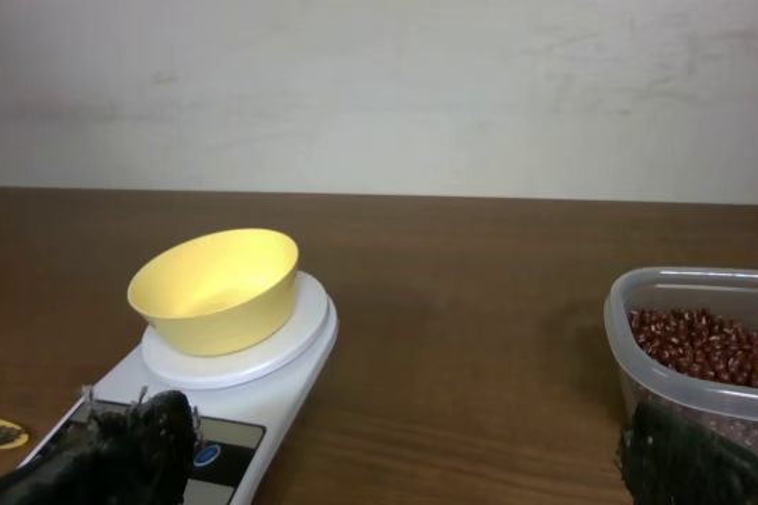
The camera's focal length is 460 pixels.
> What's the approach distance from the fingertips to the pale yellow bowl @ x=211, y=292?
0.26 m
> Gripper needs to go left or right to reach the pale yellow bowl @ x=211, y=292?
left
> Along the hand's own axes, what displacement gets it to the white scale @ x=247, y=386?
0.12 m to the left, 0.14 m down, 0.17 m forward
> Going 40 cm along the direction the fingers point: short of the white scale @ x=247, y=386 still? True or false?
false
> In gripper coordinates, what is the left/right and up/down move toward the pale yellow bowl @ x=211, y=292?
0.17 m to the left, 0.12 m down
